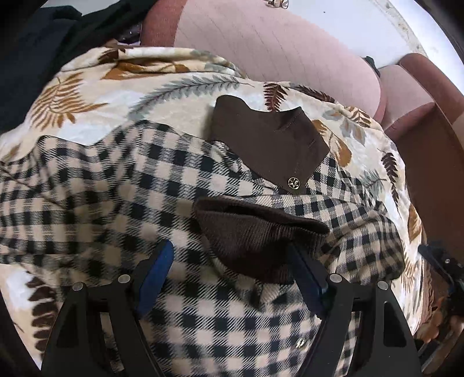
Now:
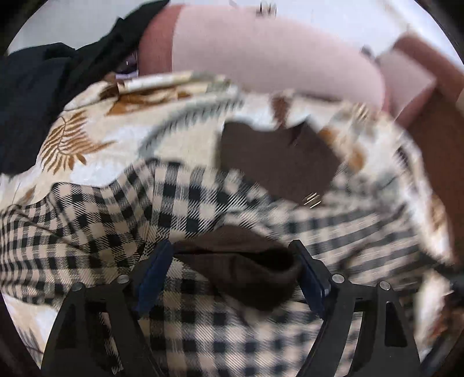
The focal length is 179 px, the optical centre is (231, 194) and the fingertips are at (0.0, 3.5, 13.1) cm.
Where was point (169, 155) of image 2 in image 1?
[158, 121]
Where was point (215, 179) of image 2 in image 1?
[202, 148]
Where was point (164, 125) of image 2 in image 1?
[158, 93]
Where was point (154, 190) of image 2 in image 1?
[140, 150]
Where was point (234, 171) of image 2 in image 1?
[219, 143]
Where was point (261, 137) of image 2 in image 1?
[252, 116]
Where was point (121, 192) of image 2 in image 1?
[105, 152]
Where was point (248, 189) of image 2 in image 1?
[231, 162]
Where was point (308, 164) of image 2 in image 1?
[294, 149]
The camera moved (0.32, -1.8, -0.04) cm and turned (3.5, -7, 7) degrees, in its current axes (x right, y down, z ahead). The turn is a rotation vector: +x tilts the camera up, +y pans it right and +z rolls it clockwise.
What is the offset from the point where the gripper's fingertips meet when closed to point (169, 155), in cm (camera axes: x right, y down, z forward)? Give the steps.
In image 1: (158, 121)
Lens distortion: too large to triangulate
Depth by eye ≈ 21.5 cm
Right of the camera ≈ -8.0 cm
Down from the camera ≈ -4.9 cm
Offset = (right, down, depth) − fingertips = (-8.0, -4.9, 21.5) − (0.0, 3.5, 13.1) = (-8.0, -8.4, 8.4) cm
Between the fingers? no
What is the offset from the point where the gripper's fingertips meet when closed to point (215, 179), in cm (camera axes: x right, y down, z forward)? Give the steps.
In image 1: (202, 148)
Lens distortion: too large to triangulate
Depth by eye ≈ 16.4 cm
Right of the camera = (x − centre x) × depth ÷ focal length = (215 − 231) × 16.4 ÷ 179 = -1.5 cm
Down from the camera = (y − centre y) × depth ÷ focal length = (179 − 194) × 16.4 ÷ 179 = -1.4 cm
Offset = (right, down, depth) − fingertips = (-1.5, -1.4, 16.4) − (0.0, 3.5, 13.1) = (-1.5, -4.9, 3.3) cm
Between the fingers? no
